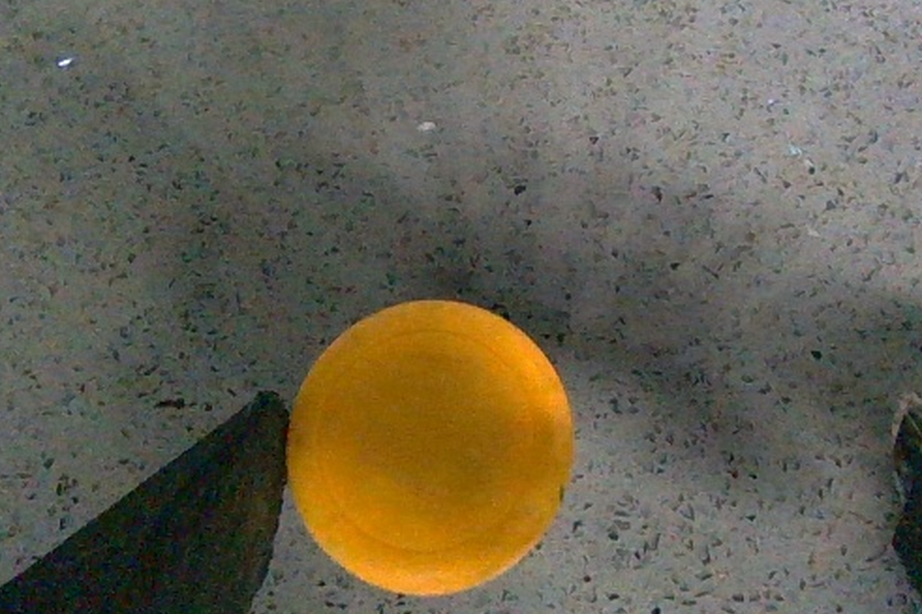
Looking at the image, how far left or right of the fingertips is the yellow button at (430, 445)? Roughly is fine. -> I'd say 2 cm left.
